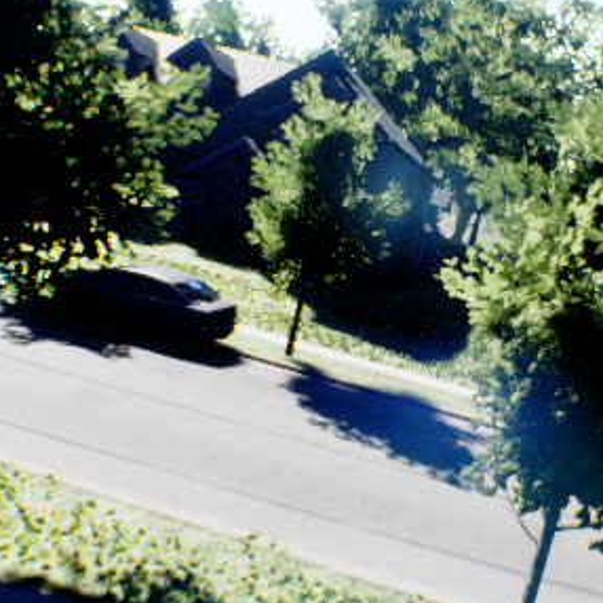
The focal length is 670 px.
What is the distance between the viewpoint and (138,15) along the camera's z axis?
69.4 metres

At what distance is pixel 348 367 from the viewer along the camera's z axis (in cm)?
1887

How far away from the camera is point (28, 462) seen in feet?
32.5

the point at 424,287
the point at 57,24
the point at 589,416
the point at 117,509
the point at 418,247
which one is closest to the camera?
the point at 589,416

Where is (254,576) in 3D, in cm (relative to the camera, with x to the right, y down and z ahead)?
(-45, 300, 768)

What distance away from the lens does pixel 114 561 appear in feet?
25.0

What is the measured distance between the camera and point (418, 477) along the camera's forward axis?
11.8 m

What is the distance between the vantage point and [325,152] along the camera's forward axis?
17265 mm

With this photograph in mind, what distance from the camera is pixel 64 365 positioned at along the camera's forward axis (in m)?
14.4

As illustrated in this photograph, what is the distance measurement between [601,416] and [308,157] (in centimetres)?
1390

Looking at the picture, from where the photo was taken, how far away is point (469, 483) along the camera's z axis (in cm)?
1198

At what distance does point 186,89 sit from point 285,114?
2255 centimetres

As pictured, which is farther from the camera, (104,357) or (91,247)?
(104,357)

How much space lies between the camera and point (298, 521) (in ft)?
31.0

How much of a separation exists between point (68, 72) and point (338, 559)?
22.5 ft

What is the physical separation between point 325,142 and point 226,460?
928cm

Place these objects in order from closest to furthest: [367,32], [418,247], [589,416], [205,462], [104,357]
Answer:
[589,416]
[205,462]
[104,357]
[418,247]
[367,32]

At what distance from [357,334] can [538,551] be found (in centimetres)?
1783

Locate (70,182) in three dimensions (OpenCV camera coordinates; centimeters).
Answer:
(-248, -134, 819)

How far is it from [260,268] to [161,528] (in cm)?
2320

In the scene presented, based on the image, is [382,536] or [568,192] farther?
[382,536]

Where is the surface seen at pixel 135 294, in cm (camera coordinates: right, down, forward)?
(-388, -20, 1776)

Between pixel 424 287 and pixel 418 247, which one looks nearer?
pixel 424 287
